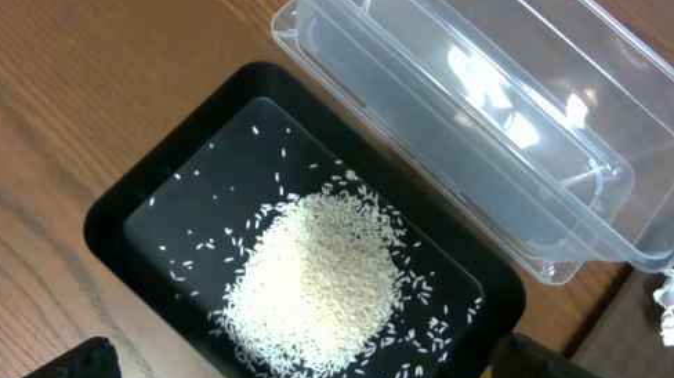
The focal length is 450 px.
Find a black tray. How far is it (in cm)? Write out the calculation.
Location: (261, 101)
Edge pixels: (220, 370), (401, 174)
Span in the image = sqrt((401 - 220)^2 + (370 - 174)^2) = 267 px
True span ≈ 20.1 cm
Depth = focal length * true span / span in the image = 450 * 20.1 / 267 = 33.9 cm
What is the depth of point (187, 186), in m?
0.345
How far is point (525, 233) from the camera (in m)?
0.345
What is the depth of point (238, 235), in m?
0.341
